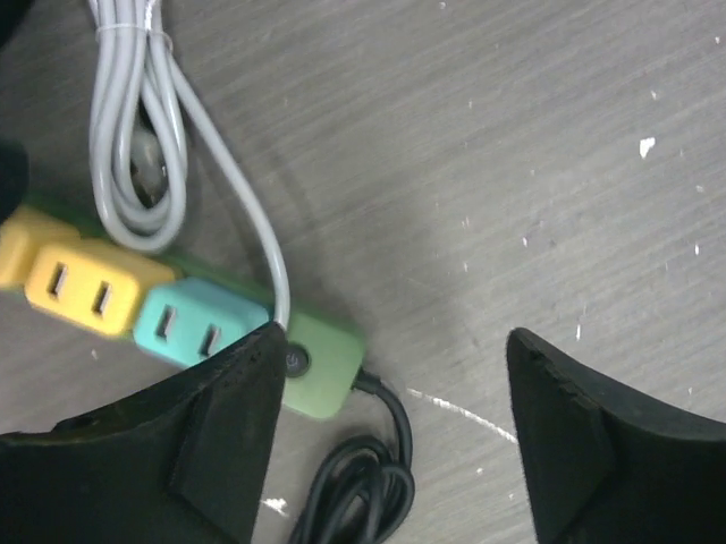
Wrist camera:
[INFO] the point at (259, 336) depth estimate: 13.0 cm
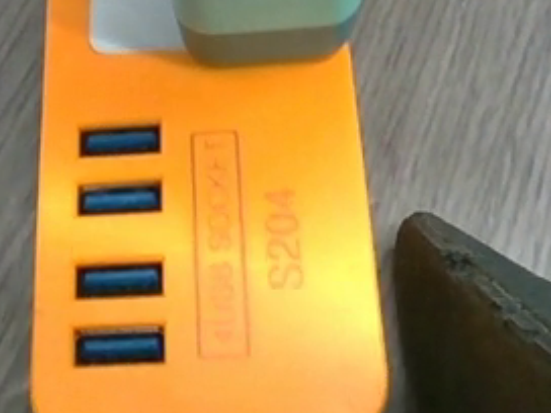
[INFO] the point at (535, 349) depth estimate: 9.5 cm
